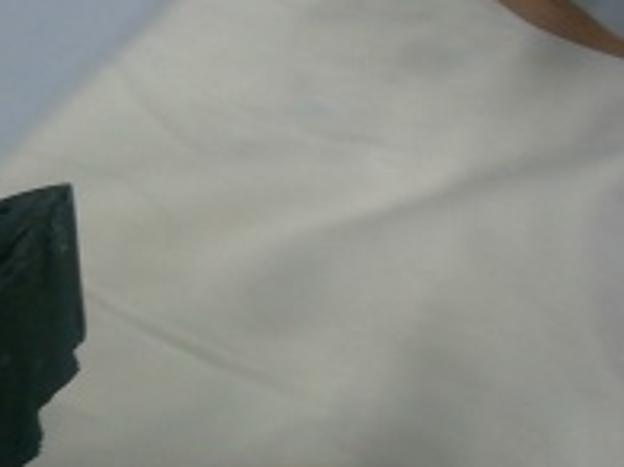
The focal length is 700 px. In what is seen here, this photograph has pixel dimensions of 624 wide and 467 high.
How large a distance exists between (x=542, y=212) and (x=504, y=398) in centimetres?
6.3

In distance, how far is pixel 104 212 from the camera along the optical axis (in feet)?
0.660

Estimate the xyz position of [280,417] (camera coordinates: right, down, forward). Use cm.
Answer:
(-0.8, 4.4, 16.9)

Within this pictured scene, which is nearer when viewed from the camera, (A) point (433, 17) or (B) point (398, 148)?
(B) point (398, 148)

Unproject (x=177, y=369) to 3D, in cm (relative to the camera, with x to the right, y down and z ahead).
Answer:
(-3.4, 3.4, 17.5)

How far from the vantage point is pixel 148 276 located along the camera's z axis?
7.46 inches

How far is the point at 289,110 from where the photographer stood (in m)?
0.230

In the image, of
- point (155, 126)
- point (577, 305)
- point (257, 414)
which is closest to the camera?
point (257, 414)

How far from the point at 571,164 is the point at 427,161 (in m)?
0.047

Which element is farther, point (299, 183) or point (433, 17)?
point (433, 17)

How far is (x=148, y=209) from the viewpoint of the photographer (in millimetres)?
203

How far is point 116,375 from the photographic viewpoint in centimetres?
17.3

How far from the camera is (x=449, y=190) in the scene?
0.703ft

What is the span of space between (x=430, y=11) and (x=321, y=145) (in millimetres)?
85

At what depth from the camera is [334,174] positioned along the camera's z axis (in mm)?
215

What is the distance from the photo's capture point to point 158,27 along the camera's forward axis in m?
0.251

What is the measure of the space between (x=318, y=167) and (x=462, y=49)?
0.265 ft
